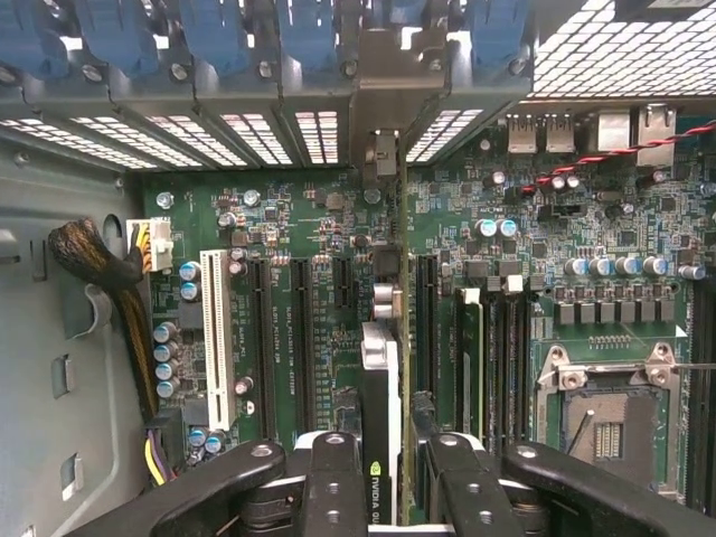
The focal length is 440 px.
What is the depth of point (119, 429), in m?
0.20
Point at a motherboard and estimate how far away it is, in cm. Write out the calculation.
Pixel: (550, 312)
Endpoints: (150, 280), (691, 321)
Size in pixels = √((691 − 150)² + (321 − 280)²) = 543 px
Physical size ≈ 27.5 cm
Distance = focal length × physical size ÷ size in pixels = 440 × 27.5 ÷ 543 = 22.3 cm
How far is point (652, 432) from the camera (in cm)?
22.8
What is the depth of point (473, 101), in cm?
11.3
